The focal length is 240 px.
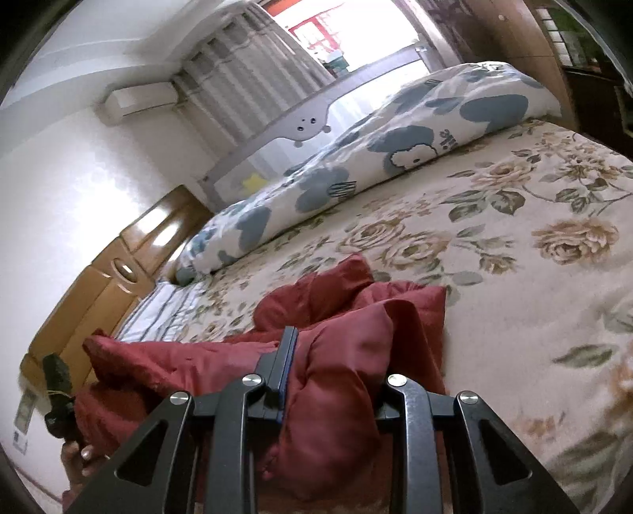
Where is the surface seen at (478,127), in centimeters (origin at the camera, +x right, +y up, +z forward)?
(49.9, 45.0, 54.8)

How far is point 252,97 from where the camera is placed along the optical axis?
1.57 m

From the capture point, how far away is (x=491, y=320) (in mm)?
241

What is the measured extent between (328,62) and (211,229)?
5.312ft

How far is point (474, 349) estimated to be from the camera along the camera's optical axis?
9.09 inches

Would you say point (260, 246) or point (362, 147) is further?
point (260, 246)

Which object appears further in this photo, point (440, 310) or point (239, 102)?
point (239, 102)

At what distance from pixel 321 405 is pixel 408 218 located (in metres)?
0.50

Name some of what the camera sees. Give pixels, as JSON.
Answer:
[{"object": "white wall", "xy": [59, 198]}, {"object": "air conditioner", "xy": [138, 100]}]

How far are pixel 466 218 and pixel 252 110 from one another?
1.93 m

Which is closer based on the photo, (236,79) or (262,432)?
(262,432)

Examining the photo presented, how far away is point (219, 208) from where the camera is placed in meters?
1.67

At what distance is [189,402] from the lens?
67mm

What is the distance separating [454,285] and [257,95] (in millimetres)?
2030

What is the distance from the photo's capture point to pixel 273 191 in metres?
0.95

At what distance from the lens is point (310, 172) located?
2.716 feet

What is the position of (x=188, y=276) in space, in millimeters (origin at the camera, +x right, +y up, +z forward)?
(-685, -35, 1126)

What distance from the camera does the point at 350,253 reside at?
0.55 metres
